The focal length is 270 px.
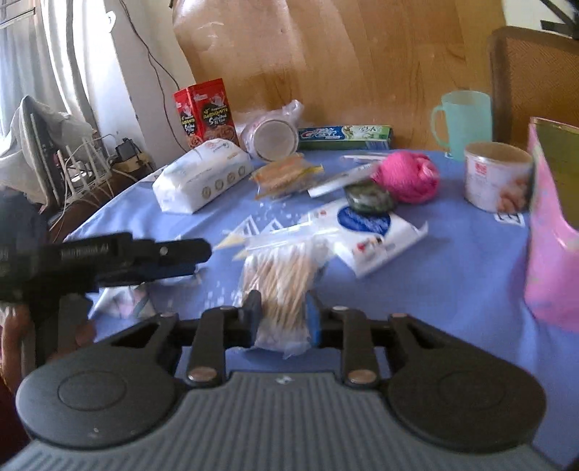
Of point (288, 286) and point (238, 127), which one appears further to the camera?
point (238, 127)

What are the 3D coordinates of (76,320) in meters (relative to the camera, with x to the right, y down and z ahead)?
(-0.139, 0.059, 0.137)

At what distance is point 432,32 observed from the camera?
0.302m

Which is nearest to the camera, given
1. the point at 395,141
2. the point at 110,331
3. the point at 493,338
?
the point at 493,338

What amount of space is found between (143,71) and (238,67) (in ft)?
1.107

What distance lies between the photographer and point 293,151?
0.478 m

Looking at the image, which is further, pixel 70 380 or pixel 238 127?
pixel 238 127

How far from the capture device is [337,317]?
94mm

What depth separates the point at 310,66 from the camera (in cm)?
47.4

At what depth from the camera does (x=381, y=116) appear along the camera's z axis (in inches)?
17.98

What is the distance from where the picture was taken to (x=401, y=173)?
247 millimetres

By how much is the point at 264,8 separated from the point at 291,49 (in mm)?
117

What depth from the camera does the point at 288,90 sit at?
0.536 metres

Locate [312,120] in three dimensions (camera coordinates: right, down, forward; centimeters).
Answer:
(6.8, -24.5, 55.1)

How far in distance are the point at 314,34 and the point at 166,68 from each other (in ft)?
1.635

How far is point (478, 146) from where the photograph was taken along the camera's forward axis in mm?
227

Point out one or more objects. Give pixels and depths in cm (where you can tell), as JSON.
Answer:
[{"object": "pink bag", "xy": [550, 254]}, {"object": "bagged jar", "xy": [270, 136], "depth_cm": 45.8}, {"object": "wipes pack", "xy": [203, 174], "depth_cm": 37.5}, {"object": "mint mug", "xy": [465, 121], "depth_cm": 29.3}, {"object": "blue tablecloth", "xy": [452, 290], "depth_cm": 15.7}, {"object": "white cup", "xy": [498, 176], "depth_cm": 18.9}]

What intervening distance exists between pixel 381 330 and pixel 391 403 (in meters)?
0.040
